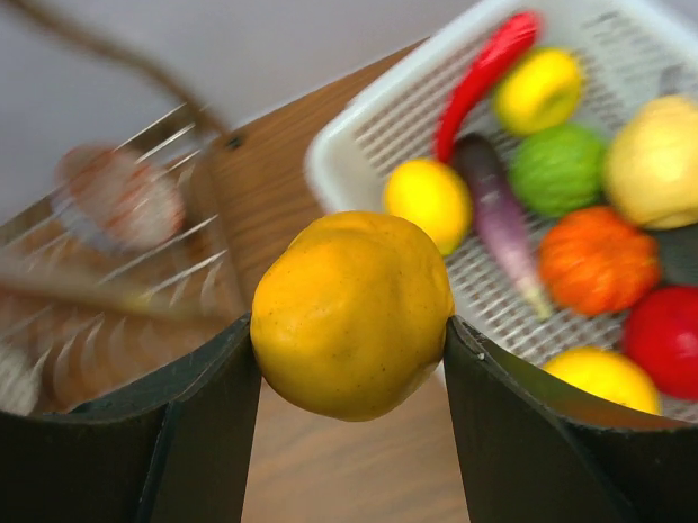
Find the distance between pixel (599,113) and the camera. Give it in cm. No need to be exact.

around 37cm

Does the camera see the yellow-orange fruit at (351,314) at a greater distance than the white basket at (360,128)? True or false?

false

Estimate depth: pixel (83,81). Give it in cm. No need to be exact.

around 42cm

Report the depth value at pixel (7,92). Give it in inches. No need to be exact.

around 16in

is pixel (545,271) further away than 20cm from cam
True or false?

true

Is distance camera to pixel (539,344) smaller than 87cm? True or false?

true

